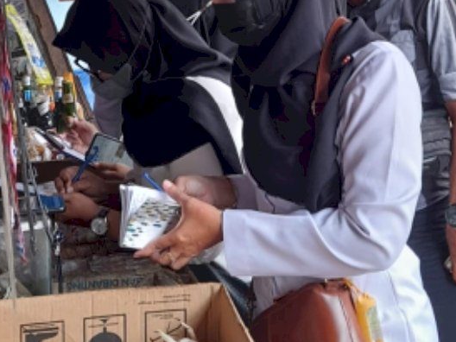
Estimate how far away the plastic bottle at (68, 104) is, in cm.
441.8
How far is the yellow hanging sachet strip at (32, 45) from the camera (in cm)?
407.6
